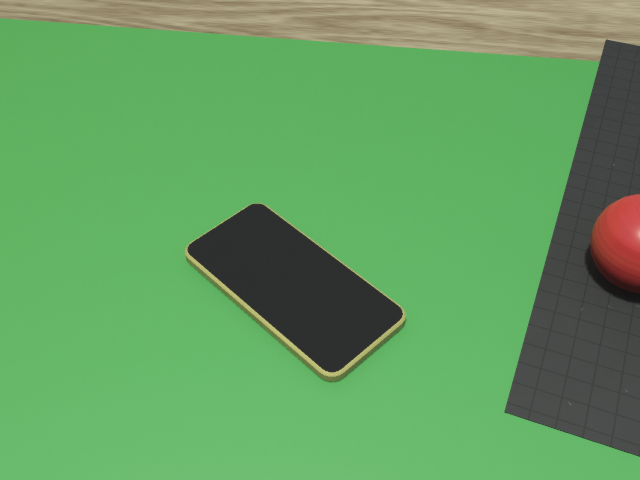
Question: Looking at this photo, what's the depth of the phone @ 296,290?
Answer: Roughly 0.504 meters.

Question: Looking at this photo, what's the depth of the surface at 611,191?
Answer: Roughly 0.576 meters.

Question: Looking at this photo, what's the depth of the surface at 274,305?
Answer: Roughly 0.495 meters.

Question: Looking at this photo, what's the depth of the surface at 619,231?
Answer: Roughly 0.479 meters.

